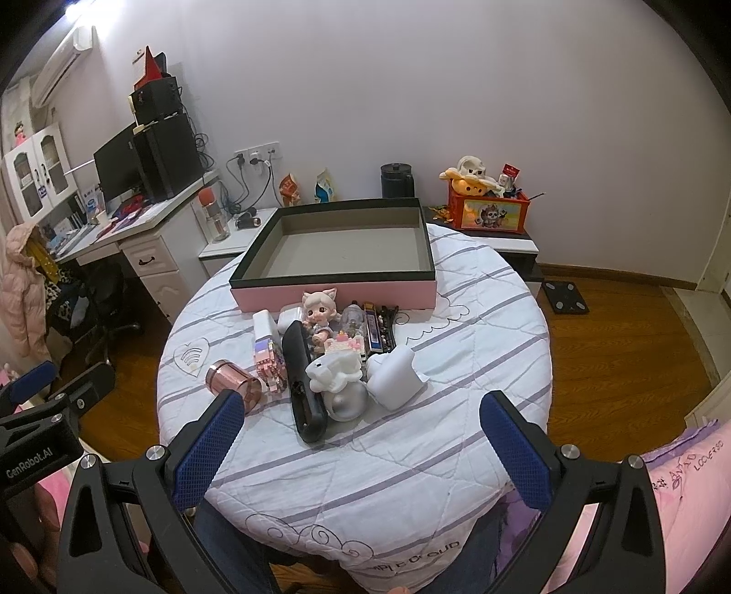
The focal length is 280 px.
[request] Along the optical axis, what's the offset from the round table seen at x=411, y=457 to the cat-eared doll seen at x=319, y=311?
[reply] 10.5 cm.
[request] If you measured straight from the rose-gold jar seen at x=233, y=382 to the white figurine seen at x=341, y=384 with a ruler, what would you get?
[reply] 12.0 cm.
[request] Taking depth into account, what's the distance between the point at x=257, y=89 and the round table seen at x=411, y=457?
[reply] 141.4 cm.
[request] Taking the long black case seen at x=304, y=384 as the reference, how far behind it is the black kettle seen at x=396, y=181 in depth?
[reply] 78.1 cm.
[request] Give the 3D distance separating the pink box seen at x=388, y=294 and the cat-eared doll seen at x=319, y=311.
[reply] 9.0 cm.
[request] Do you think the orange toy bin seen at x=487, y=210 or the rose-gold jar seen at x=233, y=382 is closer to the camera?
[reply] The rose-gold jar.
[request] please estimate depth for the white figurine seen at x=341, y=384
[reply] 24.0 cm.
